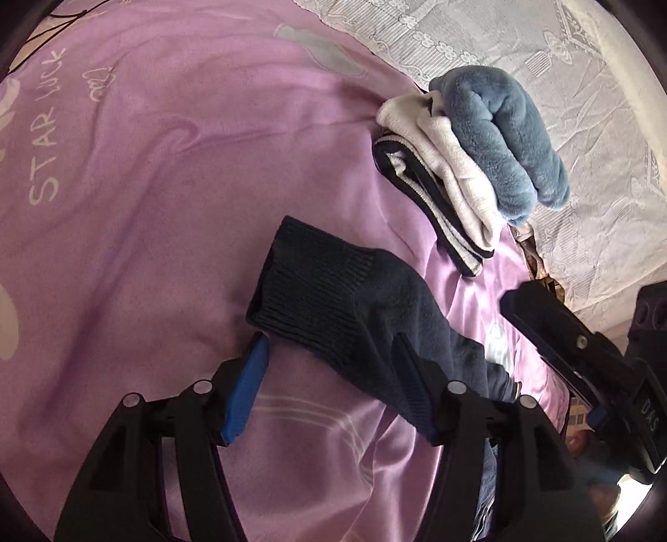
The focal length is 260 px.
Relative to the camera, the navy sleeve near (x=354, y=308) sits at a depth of 133 millimeters.
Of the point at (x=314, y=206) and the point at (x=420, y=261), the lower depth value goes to the point at (x=314, y=206).
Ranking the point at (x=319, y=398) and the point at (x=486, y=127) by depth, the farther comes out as the point at (x=486, y=127).
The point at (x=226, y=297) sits 112 millimeters from the camera.
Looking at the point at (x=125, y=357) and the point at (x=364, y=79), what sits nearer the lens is the point at (x=125, y=357).
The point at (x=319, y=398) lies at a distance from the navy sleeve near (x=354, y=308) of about 51 millimeters.
